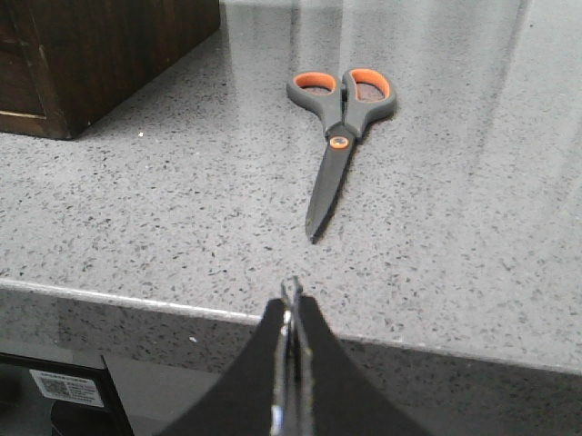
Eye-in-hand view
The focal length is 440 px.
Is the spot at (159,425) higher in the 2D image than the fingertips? No.
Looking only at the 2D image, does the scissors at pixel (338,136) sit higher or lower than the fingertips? In the 2D image, the scissors at pixel (338,136) appears higher than the fingertips.
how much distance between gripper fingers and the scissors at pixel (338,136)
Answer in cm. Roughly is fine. Distance from the claw tips to the scissors at pixel (338,136) is estimated at 17cm.
